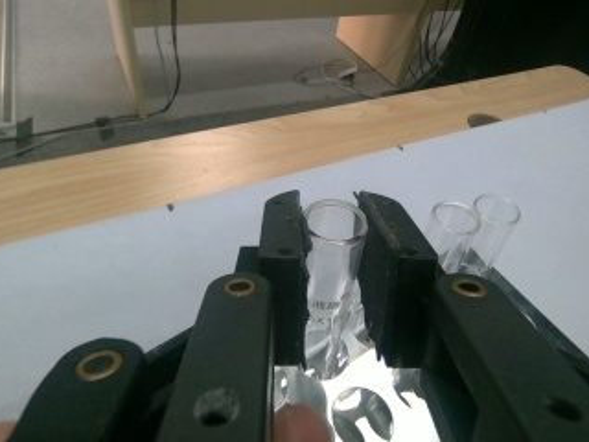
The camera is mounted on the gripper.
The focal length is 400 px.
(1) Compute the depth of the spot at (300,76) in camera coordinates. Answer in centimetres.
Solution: 187
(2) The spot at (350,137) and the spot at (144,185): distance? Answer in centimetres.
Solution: 20
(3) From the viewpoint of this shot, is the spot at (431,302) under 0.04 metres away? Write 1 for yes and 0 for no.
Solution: 0
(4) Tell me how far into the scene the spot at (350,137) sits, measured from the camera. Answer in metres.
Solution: 0.39
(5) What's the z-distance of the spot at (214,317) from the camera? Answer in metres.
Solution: 0.07
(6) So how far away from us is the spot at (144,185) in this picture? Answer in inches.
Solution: 12
